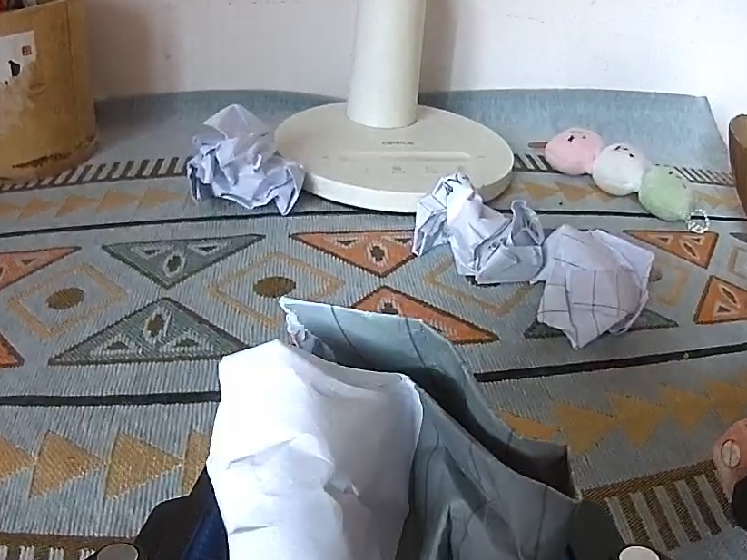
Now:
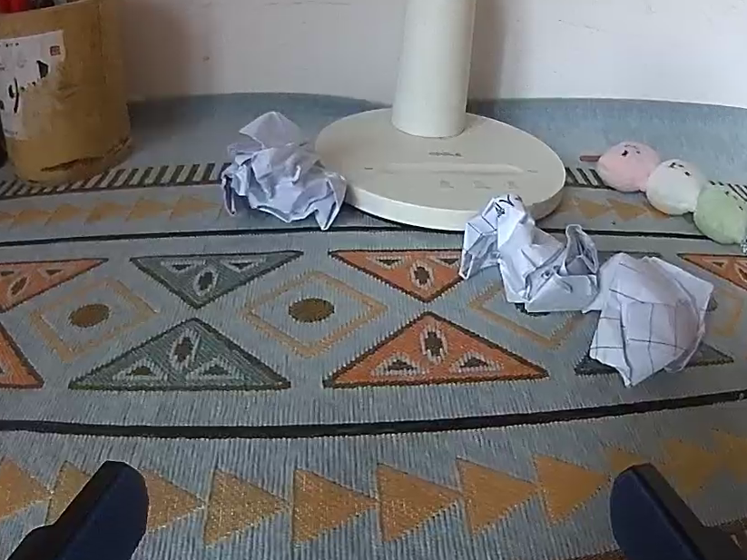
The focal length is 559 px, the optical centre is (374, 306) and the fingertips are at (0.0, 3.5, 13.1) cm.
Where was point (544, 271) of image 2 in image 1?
[491, 243]
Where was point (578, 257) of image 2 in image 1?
[523, 229]
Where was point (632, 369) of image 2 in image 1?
[577, 331]
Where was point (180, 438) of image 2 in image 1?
[156, 404]
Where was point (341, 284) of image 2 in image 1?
[302, 263]
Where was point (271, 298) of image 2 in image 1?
[237, 277]
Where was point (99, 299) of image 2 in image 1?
[73, 284]
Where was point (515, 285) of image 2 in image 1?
[464, 258]
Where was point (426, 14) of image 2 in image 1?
[379, 11]
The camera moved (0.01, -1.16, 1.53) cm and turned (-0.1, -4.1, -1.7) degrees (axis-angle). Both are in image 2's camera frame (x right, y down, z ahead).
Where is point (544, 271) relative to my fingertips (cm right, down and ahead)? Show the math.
In image 1: (491, 243)
Lens distortion: small
With the camera's turn undone = (491, 243) rotated by (0.1, 4.1, 1.7) degrees = (535, 245)
Shift in y = 245 - 271 = -26 px
Pixels from centre = 245 - 306 = -61 px
Depth = (focal length * move down - pixels from centre * move ahead) / shift = (559 * (-1.16) - (-61) * 1.53) / (-26) = (-648.44 - (-93.33)) / (-26) = -555.11 / (-26) = 21.4 cm
Right of the camera ≈ 6.7 cm
Down from the camera ≈ -1.4 cm
From the fingertips = (right, down, depth) - fingertips = (6.7, -1.4, 21.4) - (0.0, 3.5, 13.1) = (6.7, -4.9, 8.3) cm
If I closed now, would that point be between the fingertips? no
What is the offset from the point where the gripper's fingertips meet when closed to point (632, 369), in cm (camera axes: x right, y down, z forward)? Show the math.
In image 1: (577, 331)
Lens distortion: too large to triangulate
Depth ≈ 19.8 cm
Right of the camera ≈ 9.9 cm
Down from the camera ≈ 2.4 cm
From the fingertips = (right, down, depth) - fingertips = (9.9, 2.4, 19.8) - (0.0, 3.5, 13.1) = (9.9, -1.1, 6.7) cm
If I closed now, would that point be between the fingertips? no
